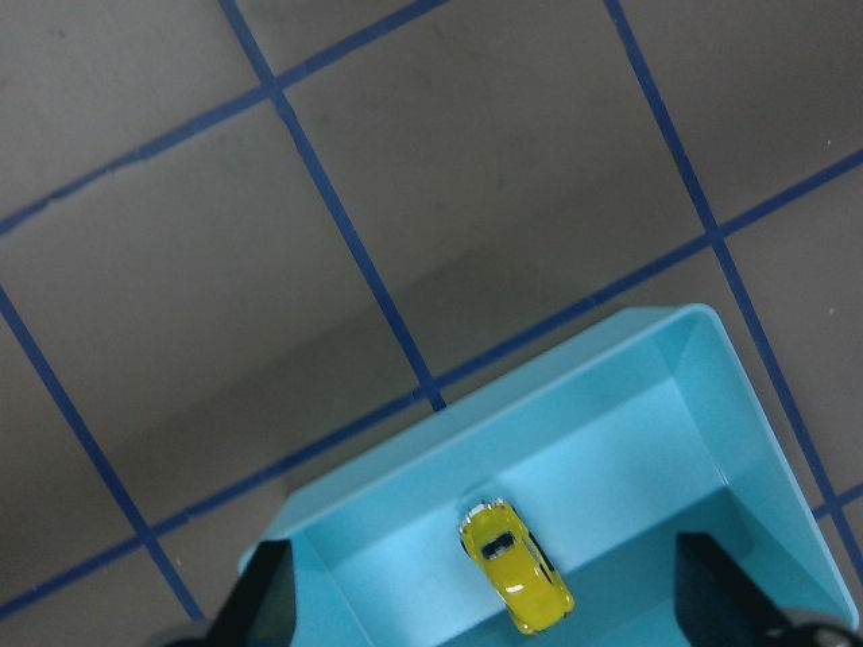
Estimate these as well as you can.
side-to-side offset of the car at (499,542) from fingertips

right 34 mm

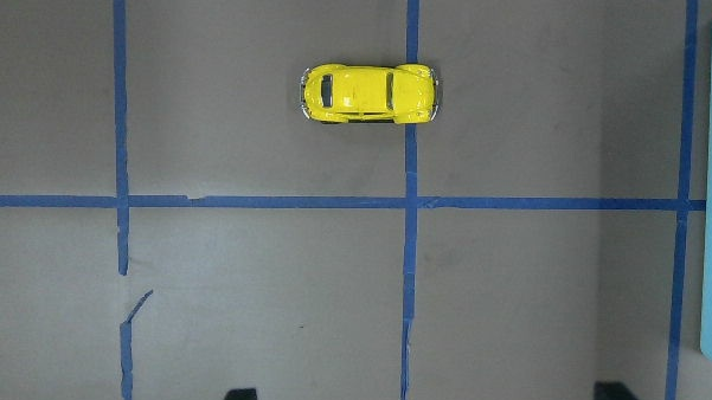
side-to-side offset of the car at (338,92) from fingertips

left 47 mm

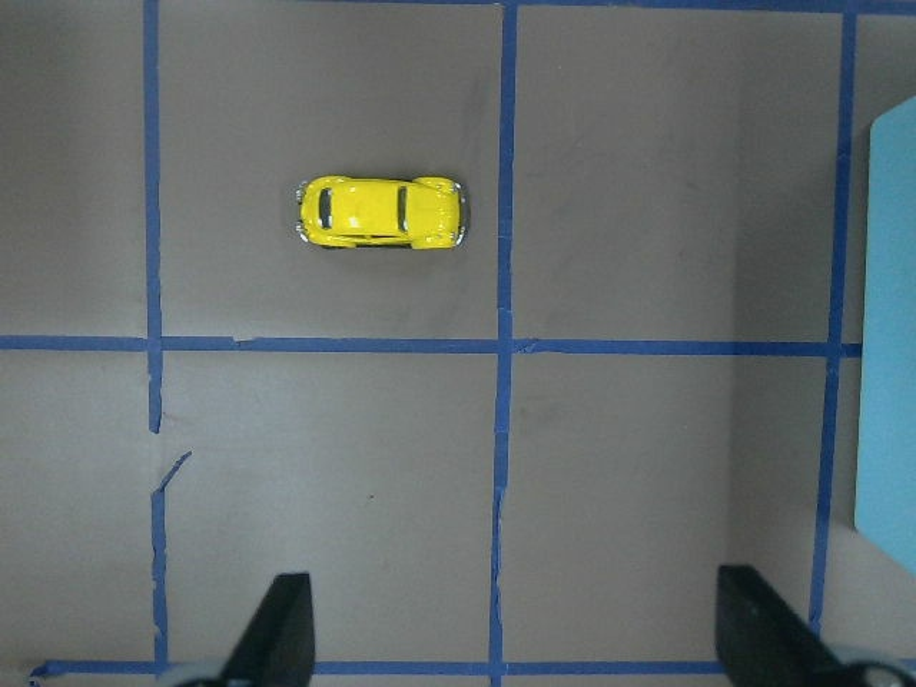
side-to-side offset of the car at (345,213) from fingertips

left 88 mm

